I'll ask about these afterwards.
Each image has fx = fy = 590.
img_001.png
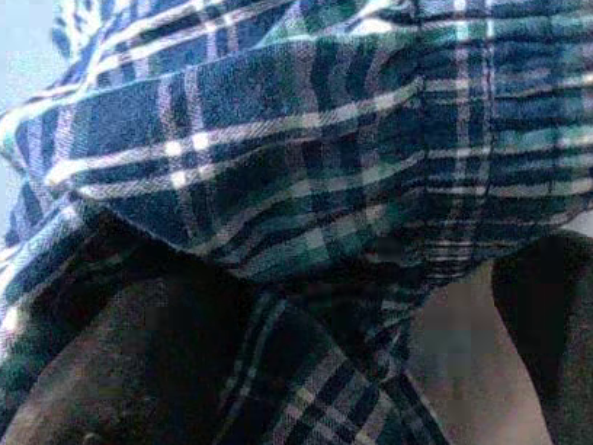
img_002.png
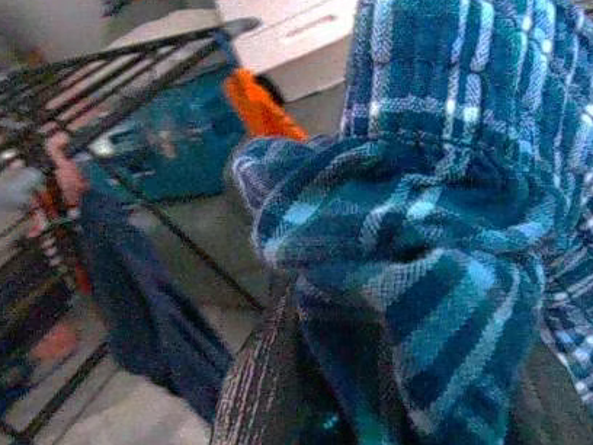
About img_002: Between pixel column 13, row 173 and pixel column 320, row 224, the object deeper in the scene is pixel column 13, row 173.
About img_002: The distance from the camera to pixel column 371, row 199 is 0.07 m.
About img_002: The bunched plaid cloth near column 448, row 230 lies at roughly 0.06 m from the camera.
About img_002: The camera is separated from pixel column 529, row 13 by 0.08 m.
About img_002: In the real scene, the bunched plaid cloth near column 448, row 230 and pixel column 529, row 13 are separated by 0.04 m, point to point.
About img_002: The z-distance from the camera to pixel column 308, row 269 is 0.07 m.
